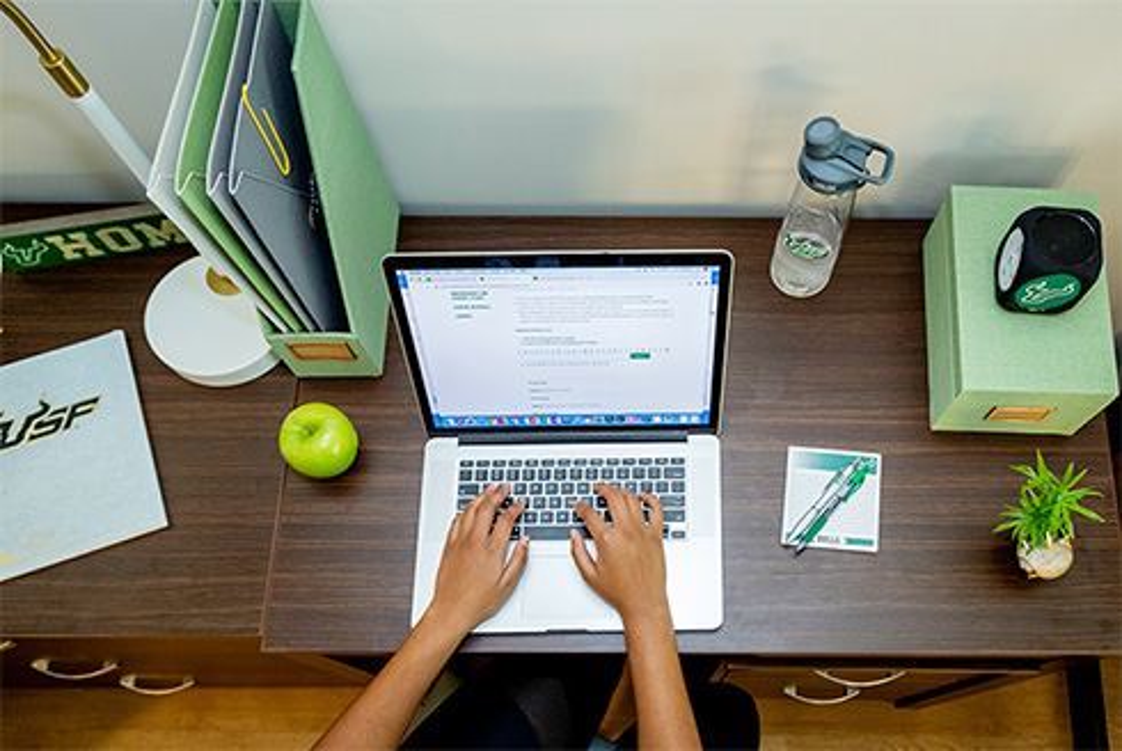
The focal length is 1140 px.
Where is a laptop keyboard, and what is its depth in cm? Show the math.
Pixel: (575, 486)
Endpoints: (459, 488), (683, 491)
Size in pixels = √((683 - 459)² + (491 - 488)²) = 224 px
Physical size ≈ 25.6 cm
Depth = focal length · physical size / size in pixels = 1140 · 25.6 / 224 = 130.3 cm
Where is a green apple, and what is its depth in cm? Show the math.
Pixel: (319, 440)
Endpoints: (282, 424), (353, 459)
Size in pixels = √((353 - 282)² + (459 - 424)²) = 79 px
Physical size ≈ 8.9 cm
Depth = focal length · physical size / size in pixels = 1140 · 8.9 / 79 = 128.4 cm
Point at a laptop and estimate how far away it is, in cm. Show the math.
Pixel: (571, 410)
Endpoints: (516, 255), (676, 626)
Size in pixels = √((676 - 516)² + (626 - 255)²) = 404 px
Physical size ≈ 44.1 cm
Depth = focal length · physical size / size in pixels = 1140 · 44.1 / 404 = 124.4 cm
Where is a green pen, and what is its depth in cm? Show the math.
Pixel: (830, 502)
Endpoints: (795, 552), (866, 459)
Size in pixels = √((866 - 795)² + (552 - 459)²) = 117 px
Physical size ≈ 13.3 cm
Depth = focal length · physical size / size in pixels = 1140 · 13.3 / 117 = 129.6 cm
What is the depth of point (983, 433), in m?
1.336
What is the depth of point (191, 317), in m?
1.394
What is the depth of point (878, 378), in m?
1.366
